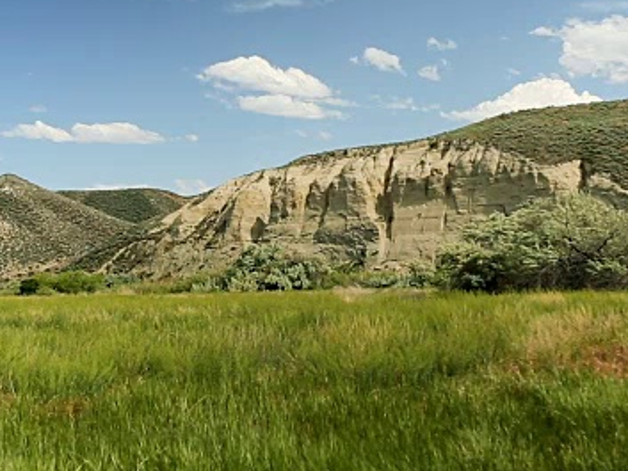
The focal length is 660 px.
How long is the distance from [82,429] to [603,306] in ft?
34.5

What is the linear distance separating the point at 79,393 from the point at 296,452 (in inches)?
141

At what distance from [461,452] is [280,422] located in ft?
4.19

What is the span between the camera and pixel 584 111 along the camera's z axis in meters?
64.0

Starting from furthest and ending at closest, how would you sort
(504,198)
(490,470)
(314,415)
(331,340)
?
(504,198) → (331,340) → (314,415) → (490,470)

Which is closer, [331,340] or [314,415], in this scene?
[314,415]

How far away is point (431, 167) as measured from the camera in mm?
56169

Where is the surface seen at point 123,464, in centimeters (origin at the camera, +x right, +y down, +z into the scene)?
(-92, 111, 313)

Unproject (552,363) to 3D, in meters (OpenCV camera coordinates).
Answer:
(2.34, 1.26, 6.60)

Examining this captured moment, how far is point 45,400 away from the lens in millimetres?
5590

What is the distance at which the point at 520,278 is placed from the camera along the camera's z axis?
1025 inches

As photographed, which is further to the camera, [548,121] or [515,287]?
[548,121]

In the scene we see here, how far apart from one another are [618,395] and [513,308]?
7460 millimetres

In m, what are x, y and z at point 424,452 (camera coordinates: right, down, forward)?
(0.52, 1.02, 3.12)

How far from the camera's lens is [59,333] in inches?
411

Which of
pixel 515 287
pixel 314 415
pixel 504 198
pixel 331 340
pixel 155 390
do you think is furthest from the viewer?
pixel 504 198

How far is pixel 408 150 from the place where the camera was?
61.5m

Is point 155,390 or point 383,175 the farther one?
point 383,175

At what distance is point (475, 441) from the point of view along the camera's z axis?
3272mm

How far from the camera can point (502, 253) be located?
25.8m

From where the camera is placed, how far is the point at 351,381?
610 cm

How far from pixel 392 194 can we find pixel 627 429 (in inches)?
2127

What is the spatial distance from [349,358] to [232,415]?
2780mm
